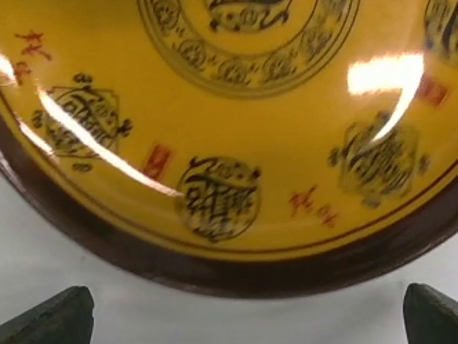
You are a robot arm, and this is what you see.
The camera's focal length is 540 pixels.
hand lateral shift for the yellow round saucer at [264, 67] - Right: 5 millimetres
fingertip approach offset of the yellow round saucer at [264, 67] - 41 millimetres
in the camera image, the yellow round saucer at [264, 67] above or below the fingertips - Above
